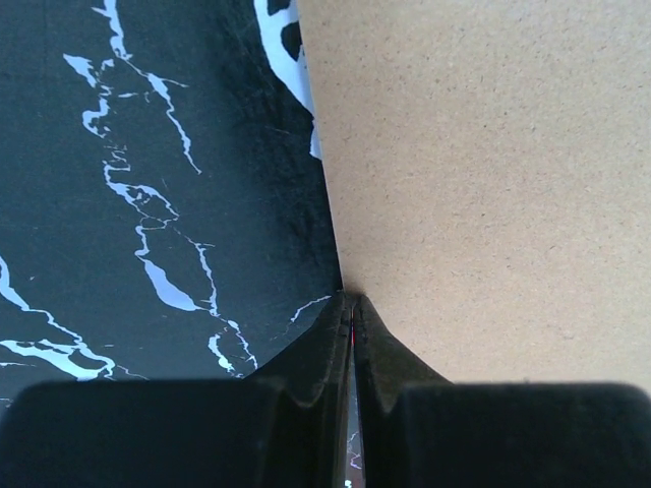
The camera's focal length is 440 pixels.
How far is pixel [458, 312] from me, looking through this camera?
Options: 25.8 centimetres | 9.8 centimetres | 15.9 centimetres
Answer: 15.9 centimetres
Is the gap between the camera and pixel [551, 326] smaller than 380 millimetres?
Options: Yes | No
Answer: Yes
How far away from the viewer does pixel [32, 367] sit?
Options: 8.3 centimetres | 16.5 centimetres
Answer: 16.5 centimetres
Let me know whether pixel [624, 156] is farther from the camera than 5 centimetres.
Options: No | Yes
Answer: Yes
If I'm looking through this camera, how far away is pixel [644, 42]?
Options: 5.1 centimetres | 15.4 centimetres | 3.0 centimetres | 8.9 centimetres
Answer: 8.9 centimetres
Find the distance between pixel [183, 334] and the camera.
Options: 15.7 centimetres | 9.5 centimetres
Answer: 15.7 centimetres
